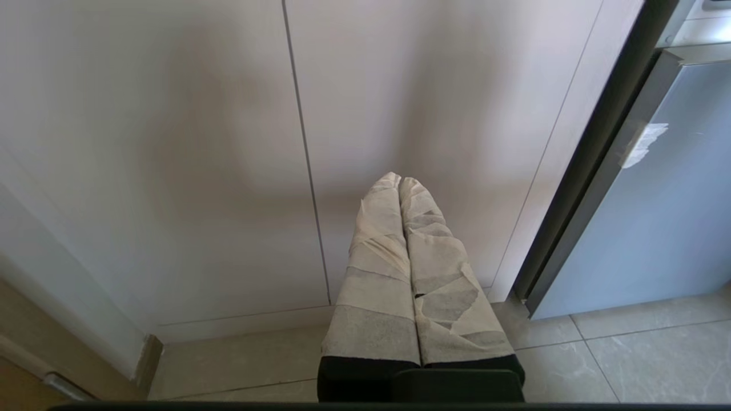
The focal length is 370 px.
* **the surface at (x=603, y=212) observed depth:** 29.9in
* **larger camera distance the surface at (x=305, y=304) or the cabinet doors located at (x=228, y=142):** the surface at (x=305, y=304)
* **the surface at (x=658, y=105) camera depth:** 23.1in
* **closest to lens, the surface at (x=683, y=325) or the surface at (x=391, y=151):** the surface at (x=391, y=151)
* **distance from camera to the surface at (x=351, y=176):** 27.8in
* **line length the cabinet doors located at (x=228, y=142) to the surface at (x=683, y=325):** 51.9in
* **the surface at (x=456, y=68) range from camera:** 22.9in
